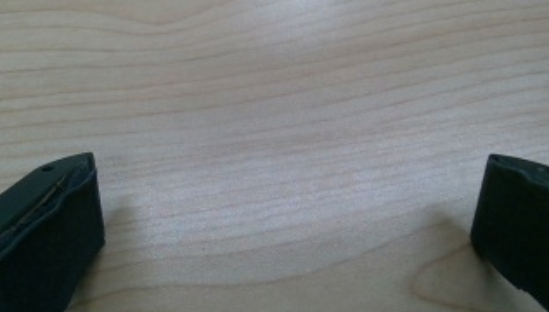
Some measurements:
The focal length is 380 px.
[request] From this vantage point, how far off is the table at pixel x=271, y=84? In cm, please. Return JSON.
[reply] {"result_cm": 11.6}
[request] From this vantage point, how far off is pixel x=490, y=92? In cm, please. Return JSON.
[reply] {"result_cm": 11.9}
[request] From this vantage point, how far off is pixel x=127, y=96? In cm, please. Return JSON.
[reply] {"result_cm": 11.0}
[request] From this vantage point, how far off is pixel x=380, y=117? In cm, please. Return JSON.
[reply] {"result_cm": 11.3}
